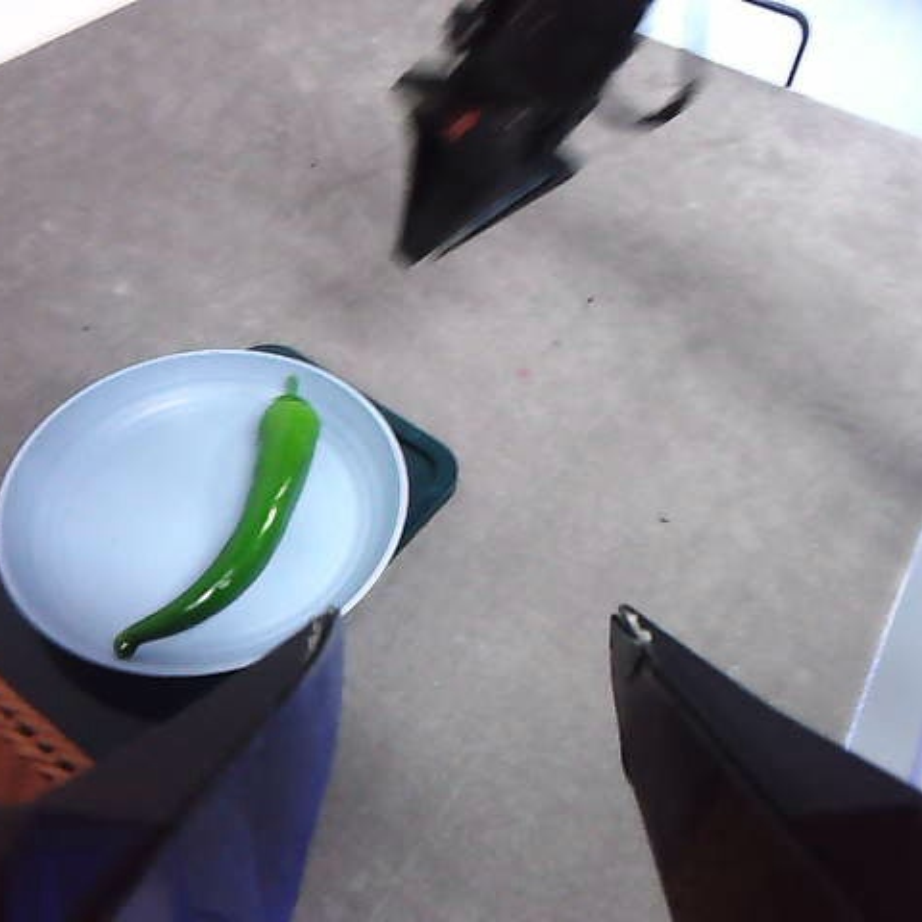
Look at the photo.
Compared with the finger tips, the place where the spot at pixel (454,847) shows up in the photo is lower.
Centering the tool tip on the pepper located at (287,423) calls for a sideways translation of 10.7 centimeters left.
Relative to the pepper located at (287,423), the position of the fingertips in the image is lower.
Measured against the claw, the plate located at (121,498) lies left.
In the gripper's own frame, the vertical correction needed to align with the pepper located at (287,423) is 7.8 centimeters down.
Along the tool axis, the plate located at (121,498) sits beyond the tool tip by 31.9 centimeters.
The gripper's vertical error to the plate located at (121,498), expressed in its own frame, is 11.1 centimeters down.
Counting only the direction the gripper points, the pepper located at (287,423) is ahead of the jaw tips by 34.7 centimeters.
